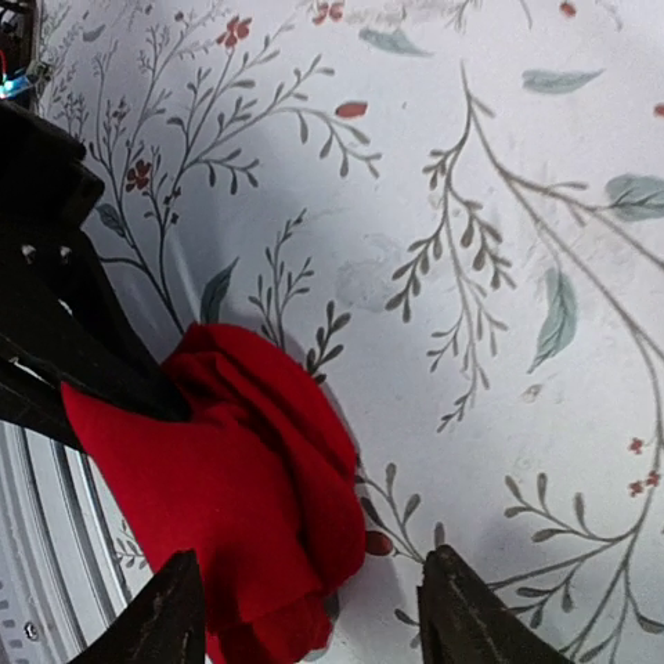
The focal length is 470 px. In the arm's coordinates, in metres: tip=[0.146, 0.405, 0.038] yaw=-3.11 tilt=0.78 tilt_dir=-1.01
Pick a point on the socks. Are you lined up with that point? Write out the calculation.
Socks: at (242, 491)
Spot straight below the gripper: (348, 549)
Offset right in the image: about -0.017 m
Offset up in the image: about 0.018 m
Image right, in the arm's axes = (cos(yaw), sin(yaw)) = (cos(-3.11), sin(-3.11)) = (-1.000, -0.032)
Image up, in the arm's axes = (-sin(yaw), cos(yaw)) = (0.032, -1.000)
Move = offset right * image right + offset up * image up = -0.017 * (-1.000, -0.032) + 0.018 * (0.032, -1.000) = (0.018, -0.017) m
New position = tip + move = (0.146, 0.405) + (0.018, -0.017) = (0.164, 0.388) m
Distance to move = sqrt(0.018^2 + (-0.017)^2) = 0.025 m
Lined up (within 0.02 m)? 0.025 >= 0.02, so no
